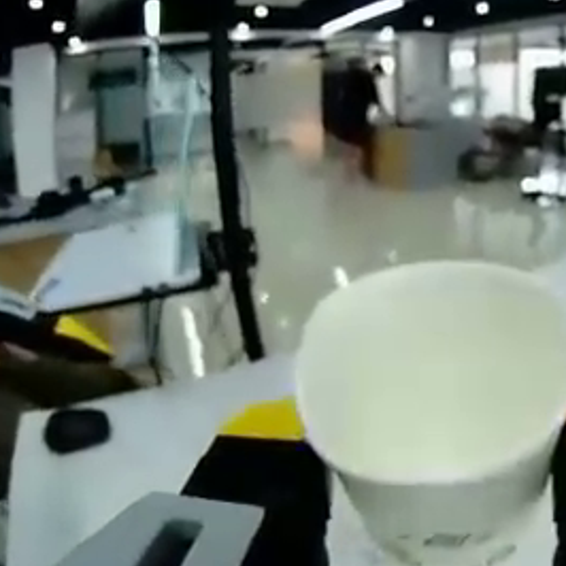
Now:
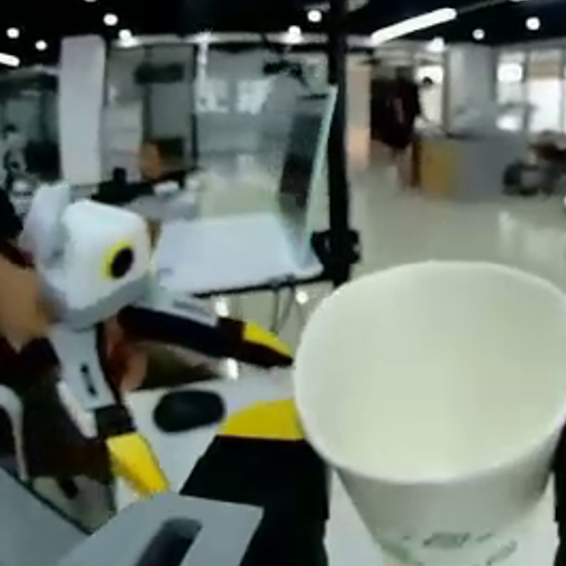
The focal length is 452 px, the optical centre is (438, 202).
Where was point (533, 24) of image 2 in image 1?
[482, 8]
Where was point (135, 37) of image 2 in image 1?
[84, 43]
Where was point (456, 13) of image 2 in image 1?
[404, 1]
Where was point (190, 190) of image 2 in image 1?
[128, 195]
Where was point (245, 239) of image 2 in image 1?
[140, 245]
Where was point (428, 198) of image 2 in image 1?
[383, 188]
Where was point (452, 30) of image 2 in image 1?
[401, 19]
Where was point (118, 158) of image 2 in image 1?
[73, 167]
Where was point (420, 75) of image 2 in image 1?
[371, 65]
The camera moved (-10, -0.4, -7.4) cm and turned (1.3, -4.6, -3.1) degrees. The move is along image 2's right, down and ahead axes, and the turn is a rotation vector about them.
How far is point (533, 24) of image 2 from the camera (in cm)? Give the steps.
In image 1: (482, 8)
Lens distortion: too large to triangulate
Depth ≈ 556.6 cm
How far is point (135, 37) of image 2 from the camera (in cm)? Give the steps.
In image 1: (84, 43)
Lens distortion: too large to triangulate
Depth ≈ 523.6 cm
